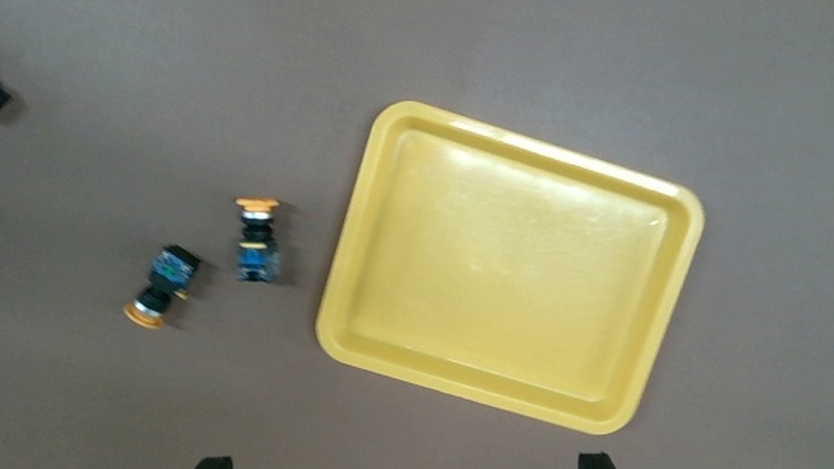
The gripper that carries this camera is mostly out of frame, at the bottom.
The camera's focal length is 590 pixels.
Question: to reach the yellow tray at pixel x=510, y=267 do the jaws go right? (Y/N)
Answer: Y

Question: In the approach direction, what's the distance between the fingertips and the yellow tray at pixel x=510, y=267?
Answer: Around 0.430 meters forward.

